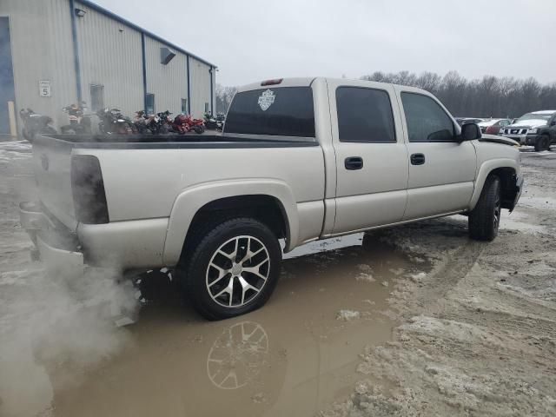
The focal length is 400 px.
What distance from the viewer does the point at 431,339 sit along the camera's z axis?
268 centimetres

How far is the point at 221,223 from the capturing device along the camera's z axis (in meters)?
2.80

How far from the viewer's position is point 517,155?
500 cm

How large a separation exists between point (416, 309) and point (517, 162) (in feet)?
9.89

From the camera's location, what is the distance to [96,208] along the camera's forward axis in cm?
229

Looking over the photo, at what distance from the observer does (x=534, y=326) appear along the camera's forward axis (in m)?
2.89

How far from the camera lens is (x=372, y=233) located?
530 cm

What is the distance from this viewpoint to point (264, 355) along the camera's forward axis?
251 cm

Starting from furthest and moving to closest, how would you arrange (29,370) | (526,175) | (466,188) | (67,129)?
(526,175) > (67,129) > (466,188) > (29,370)

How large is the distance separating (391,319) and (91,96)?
955 cm

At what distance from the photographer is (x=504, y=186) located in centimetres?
511

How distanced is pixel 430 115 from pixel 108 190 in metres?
3.29

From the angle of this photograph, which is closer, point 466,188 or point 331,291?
point 331,291

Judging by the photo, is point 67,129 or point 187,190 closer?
point 187,190

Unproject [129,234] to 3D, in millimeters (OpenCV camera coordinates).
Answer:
(-889, 154, 2389)

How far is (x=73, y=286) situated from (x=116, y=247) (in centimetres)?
43

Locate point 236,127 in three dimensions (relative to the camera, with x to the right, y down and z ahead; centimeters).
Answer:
(-43, -85, 416)

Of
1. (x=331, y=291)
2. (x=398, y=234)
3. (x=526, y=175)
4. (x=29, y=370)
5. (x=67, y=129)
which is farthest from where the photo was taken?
(x=526, y=175)

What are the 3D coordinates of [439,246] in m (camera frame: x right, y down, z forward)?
(1.92, 0.45, 4.75)

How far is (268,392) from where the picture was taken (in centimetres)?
218

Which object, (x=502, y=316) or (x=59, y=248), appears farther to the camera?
(x=502, y=316)

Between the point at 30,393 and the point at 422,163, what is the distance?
354 cm

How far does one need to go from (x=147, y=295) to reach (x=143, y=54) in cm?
1603
